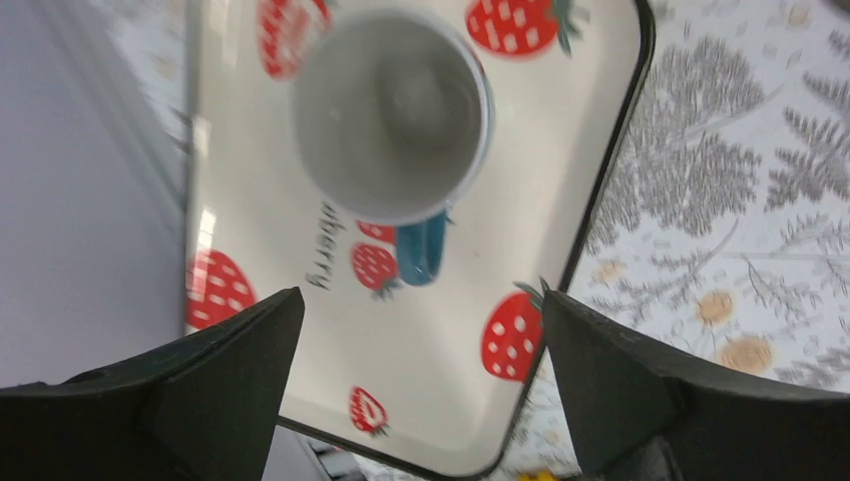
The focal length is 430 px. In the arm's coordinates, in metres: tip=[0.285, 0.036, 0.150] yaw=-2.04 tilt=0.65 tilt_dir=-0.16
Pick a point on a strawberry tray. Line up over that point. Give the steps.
Strawberry tray: at (441, 371)
Where the gripper would land: (471, 222)
Offset right in the picture ≈ -0.020 m
Offset up in the picture ≈ -0.112 m
Picture right, in the arm's axes = (cos(yaw), sin(yaw)) = (cos(-2.04), sin(-2.04)) = (-0.452, -0.892)
Picture up, in the arm's axes = (-sin(yaw), cos(yaw)) = (0.892, -0.452)
Move = offset right × picture right + offset up × picture up = -0.020 × (-0.452, -0.892) + (-0.112) × (0.892, -0.452) = (-0.091, 0.068) m
New position = tip + move = (0.285, 0.036) + (-0.091, 0.068) = (0.194, 0.104) m
Length of the move = √((-0.091)² + 0.068²) = 0.114 m
Lined up already (within 0.02 m)? 0.114 ≥ 0.02, so no
